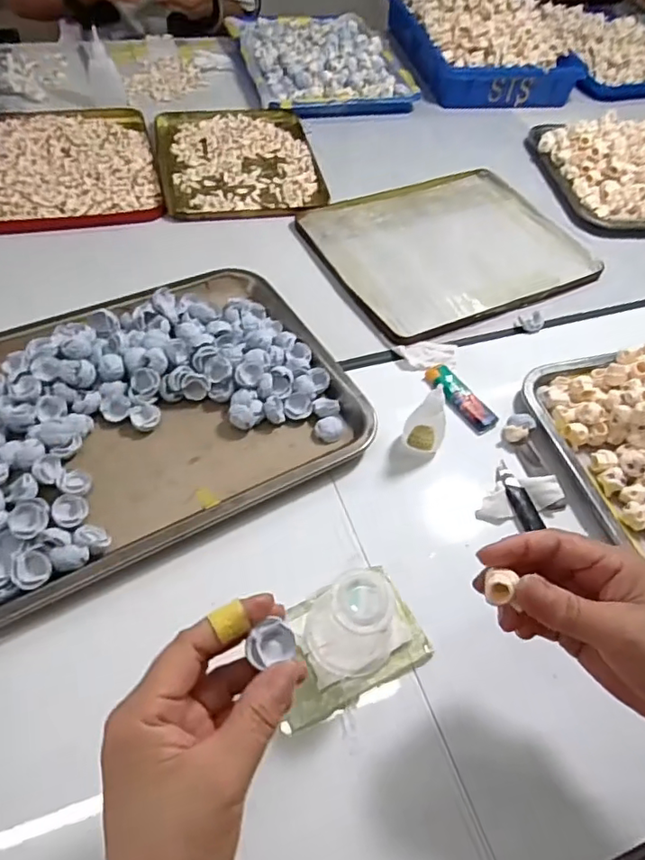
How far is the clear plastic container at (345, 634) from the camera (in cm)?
35.7
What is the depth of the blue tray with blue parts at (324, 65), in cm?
93.0
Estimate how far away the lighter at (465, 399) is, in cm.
53.7
